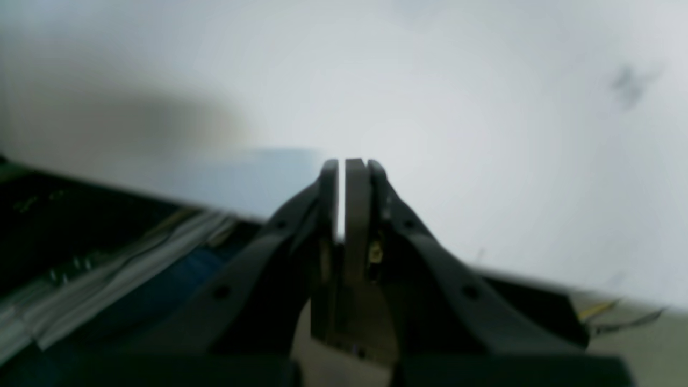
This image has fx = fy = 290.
For the log: distance between pixel (281, 79) and pixel (255, 260)?
[1] 12.9 cm [2] 27.5 cm [3] 58.6 cm [4] 124.6 cm
[1]
Depth comparison between pixel (332, 19) and pixel (73, 141): which is farther?
[1] pixel (73, 141) [2] pixel (332, 19)
[1]
Determine whether pixel (539, 200) or pixel (281, 79) is closer to the camera.
[1] pixel (539, 200) [2] pixel (281, 79)
[1]
What's the depth to pixel (127, 175)?
[1] 10.4 cm [2] 43.5 cm [3] 16.7 cm [4] 27.0 cm
[4]
Q: distance between pixel (127, 175) and pixel (539, 200)?
[1] 15.8 cm [2] 32.5 cm [3] 7.6 cm
[2]
What depth would a depth sensor at the camera report for pixel (470, 183)?
[1] 14.4 cm [2] 5.1 cm [3] 8.6 cm [4] 24.1 cm
[1]
Find the depth of pixel (255, 260).
[1] 14.7 cm [2] 1.6 cm [3] 7.0 cm [4] 3.3 cm
[3]
